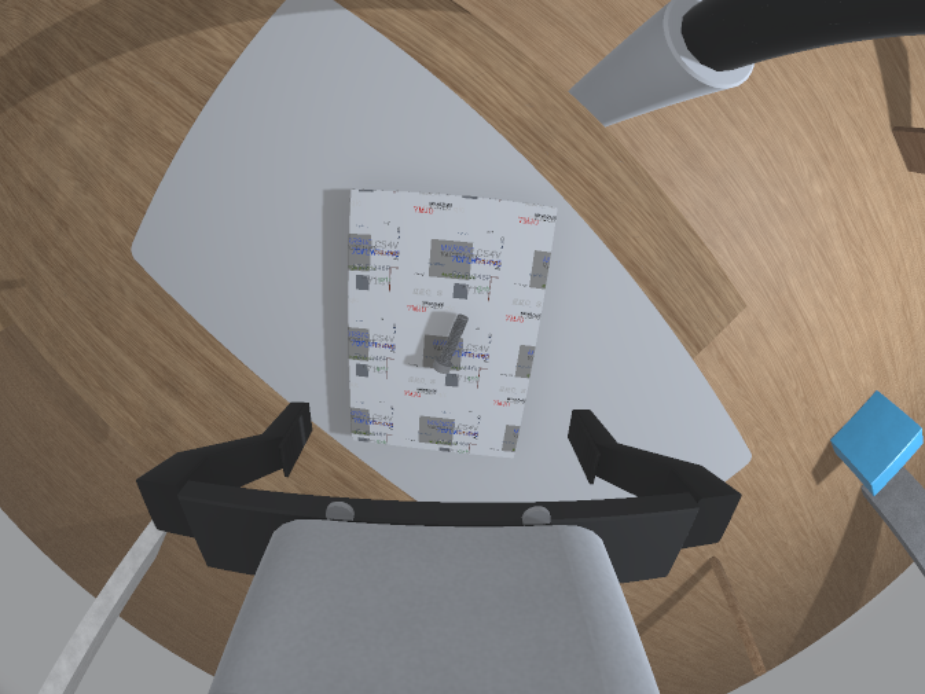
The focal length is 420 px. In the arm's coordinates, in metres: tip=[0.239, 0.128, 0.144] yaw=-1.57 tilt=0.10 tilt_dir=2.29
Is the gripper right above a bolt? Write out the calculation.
Bolt: at (451, 345)
Going straight down, the gripper lands at: (466, 261)
Offset right in the picture ~ -0.008 m
Offset up in the picture ~ -0.068 m
Picture right, in the arm's axes = (cos(yaw), sin(yaw)) = (cos(-1.57), sin(-1.57)) = (0.001, -1.000)
Picture up, in the arm's axes = (-sin(yaw), cos(yaw)) = (1.000, 0.001)
Move = offset right * picture right + offset up * picture up = -0.008 * (0.001, -1.000) + (-0.068) * (1.000, 0.001) = (-0.068, 0.008) m
Target = tip + move = (0.239, 0.128) + (-0.068, 0.008) = (0.171, 0.136) m
Distance to move = sqrt((-0.068)**2 + 0.008**2) = 0.068 m
Lined up (within 0.02 m)? 0.068 >= 0.02, so no
